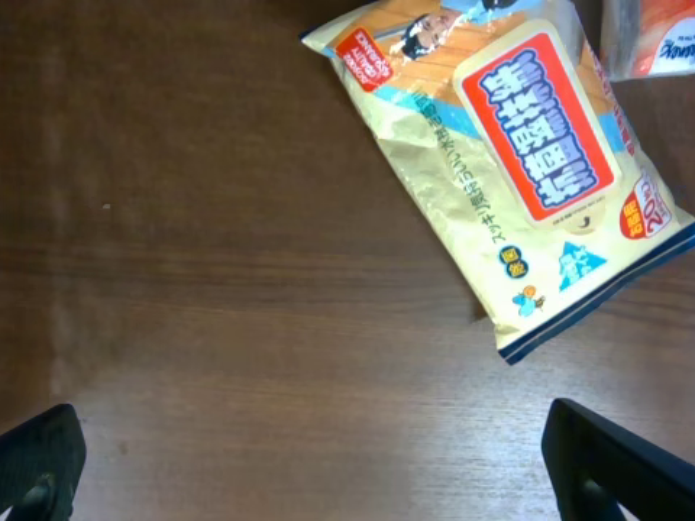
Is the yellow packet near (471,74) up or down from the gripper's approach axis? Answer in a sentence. In the gripper frame, pointing straight at the yellow packet near (471,74) requires the gripper to move up.
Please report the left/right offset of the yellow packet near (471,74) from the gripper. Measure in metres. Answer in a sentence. For the fingers to line up with the yellow packet near (471,74), the hand should shift 0.076 m to the right.
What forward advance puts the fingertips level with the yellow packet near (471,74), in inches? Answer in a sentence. Moving straight along its axis, the tool tip reaches the level of the yellow packet near (471,74) after 7.0 in.
